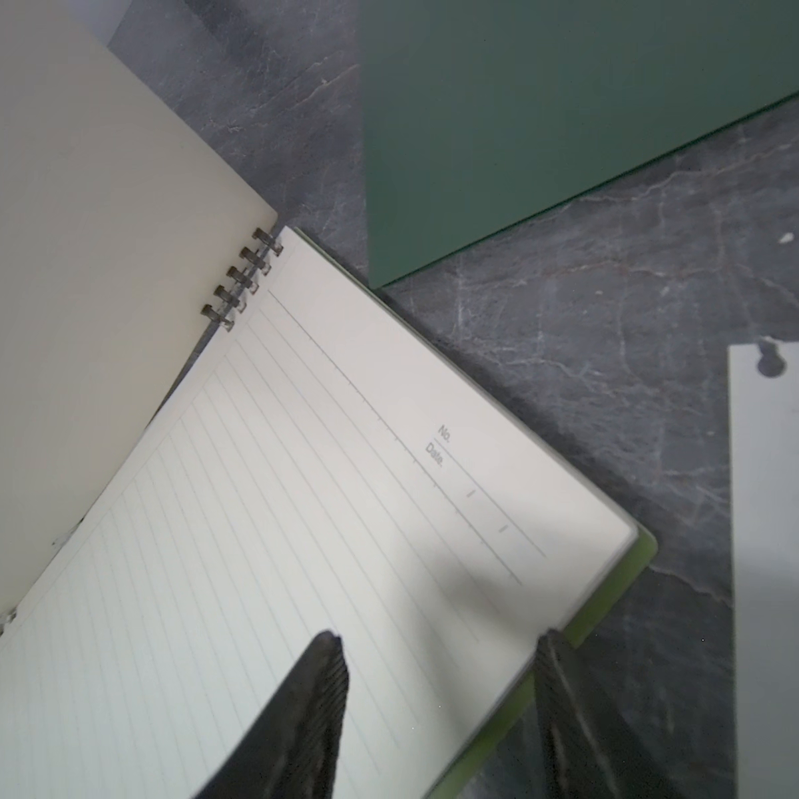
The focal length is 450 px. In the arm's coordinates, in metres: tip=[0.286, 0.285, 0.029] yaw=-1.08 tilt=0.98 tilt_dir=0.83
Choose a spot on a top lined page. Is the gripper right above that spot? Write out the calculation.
Top lined page: pixel (329, 489)
Spot straight below the gripper: (473, 649)
Offset right in the picture ≈ -0.047 m
Offset up in the picture ≈ 0.041 m
Picture right, in the arm's axes = (cos(yaw), sin(yaw)) = (cos(-1.08), sin(-1.08)) = (0.471, -0.882)
Picture up, in the arm's axes = (-sin(yaw), cos(yaw)) = (0.882, 0.471)
Move = offset right * picture right + offset up * picture up = -0.047 * (0.471, -0.882) + 0.041 * (0.882, 0.471) = (0.014, 0.061) m
Goal = tip + move = (0.286, 0.285) + (0.014, 0.061) = (0.300, 0.346) m
Length of the move = sqrt(0.014^2 + 0.061^2) = 0.063 m
Lined up (within 0.02 m)? 0.063 >= 0.02, so no
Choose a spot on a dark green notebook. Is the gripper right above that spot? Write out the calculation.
Dark green notebook: pixel (520, 101)
Spot straight below the gripper: (473, 649)
Offset right in the picture ≈ 0.026 m
Offset up in the picture ≈ 0.166 m
Picture right, in the arm's axes = (cos(yaw), sin(yaw)) = (cos(-1.08), sin(-1.08)) = (0.471, -0.882)
Picture up, in the arm's axes = (-sin(yaw), cos(yaw)) = (0.882, 0.471)
Move = offset right * picture right + offset up * picture up = 0.026 * (0.471, -0.882) + 0.166 * (0.882, 0.471) = (0.159, 0.055) m
Goal = tip + move = (0.286, 0.285) + (0.159, 0.055) = (0.445, 0.340) m
Length of the move = sqrt(0.159^2 + 0.055^2) = 0.168 m
Lined up (within 0.02 m)? 0.168 >= 0.02, so no
